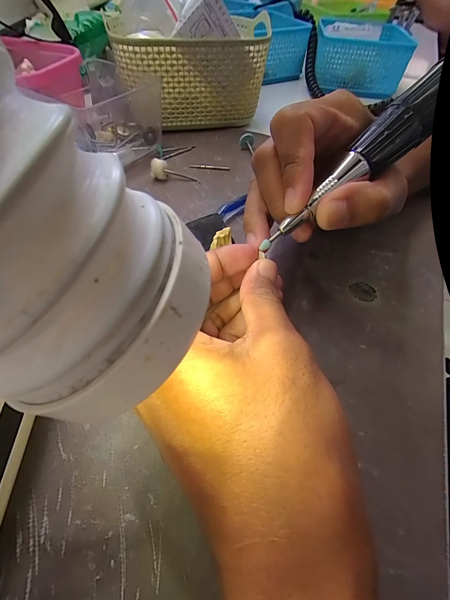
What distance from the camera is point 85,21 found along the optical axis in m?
0.361

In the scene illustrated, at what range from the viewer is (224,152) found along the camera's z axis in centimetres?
31.0

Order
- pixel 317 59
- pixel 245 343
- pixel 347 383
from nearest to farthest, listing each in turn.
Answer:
pixel 245 343
pixel 347 383
pixel 317 59

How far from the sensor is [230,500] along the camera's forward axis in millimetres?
74

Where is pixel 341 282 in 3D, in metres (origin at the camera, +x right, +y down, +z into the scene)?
(0.086, -0.013, 0.203)

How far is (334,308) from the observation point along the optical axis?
0.189m

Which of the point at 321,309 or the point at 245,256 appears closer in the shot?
the point at 245,256

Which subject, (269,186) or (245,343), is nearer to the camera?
(245,343)

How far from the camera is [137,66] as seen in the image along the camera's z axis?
10.59 inches

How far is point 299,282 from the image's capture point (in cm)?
20.1

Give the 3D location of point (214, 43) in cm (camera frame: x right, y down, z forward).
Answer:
(-1.0, -24.8, 26.6)

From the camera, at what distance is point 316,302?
0.191 metres

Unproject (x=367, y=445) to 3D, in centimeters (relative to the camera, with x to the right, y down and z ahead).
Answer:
(7.2, 7.4, 14.0)

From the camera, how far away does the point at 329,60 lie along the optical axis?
39.7cm

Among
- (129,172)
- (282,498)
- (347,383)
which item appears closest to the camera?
(282,498)

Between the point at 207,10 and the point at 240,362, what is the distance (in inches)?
12.65

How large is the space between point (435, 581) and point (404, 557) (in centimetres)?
1.1

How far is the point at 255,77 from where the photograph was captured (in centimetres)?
30.4

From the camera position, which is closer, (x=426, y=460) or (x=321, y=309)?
(x=426, y=460)

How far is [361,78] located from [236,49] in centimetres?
24.3

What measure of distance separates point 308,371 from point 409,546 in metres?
0.097

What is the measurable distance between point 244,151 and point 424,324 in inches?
9.83
